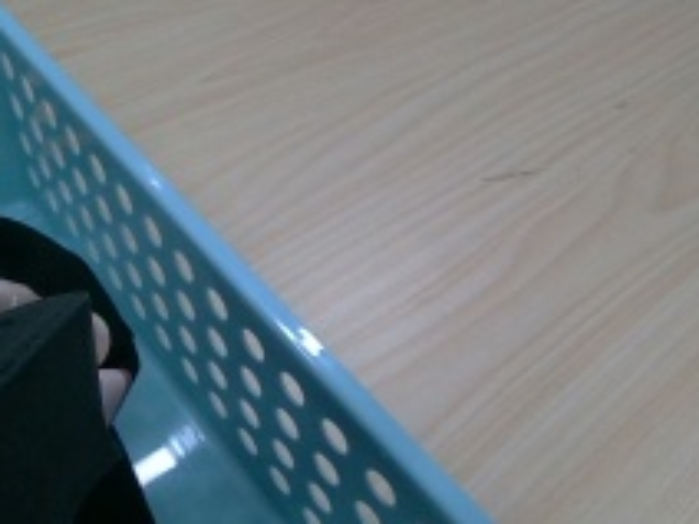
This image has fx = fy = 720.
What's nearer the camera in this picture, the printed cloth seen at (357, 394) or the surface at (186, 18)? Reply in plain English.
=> I don't see a printed cloth.
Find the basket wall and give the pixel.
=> (235, 374)
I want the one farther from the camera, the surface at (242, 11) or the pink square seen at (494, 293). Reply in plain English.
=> The camera can't see the pink square from here.
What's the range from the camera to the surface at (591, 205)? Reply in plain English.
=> The camera is 12.6 in from the surface at (591, 205).
